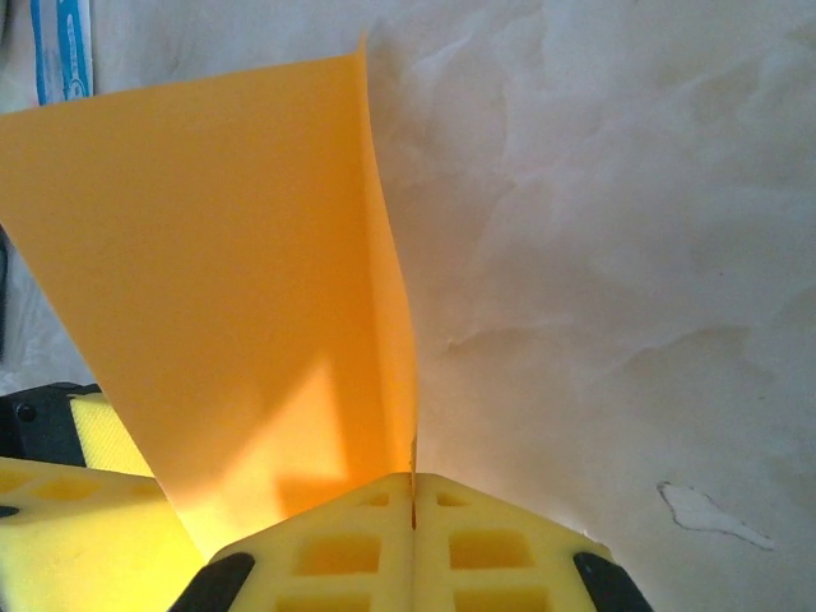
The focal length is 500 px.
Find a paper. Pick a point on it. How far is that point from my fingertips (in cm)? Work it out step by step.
Where the fingertips would meet: pixel (411, 500), depth ≈ 9.3 cm
Paper: pixel (208, 249), depth ≈ 9.7 cm
Ahead = object depth - fingertip depth = 9.7 - 9.3 = 0.4 cm
Right of the fingertips ≈ -4.0 cm
Down from the fingertips ≈ -4.7 cm
Total distance = √(ahead² + right² + down²) = √(0.4² + (-4.0)² + (-4.7)²) = 6.2 cm
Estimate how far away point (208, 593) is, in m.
0.056
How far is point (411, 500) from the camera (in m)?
0.079
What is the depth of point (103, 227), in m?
0.087
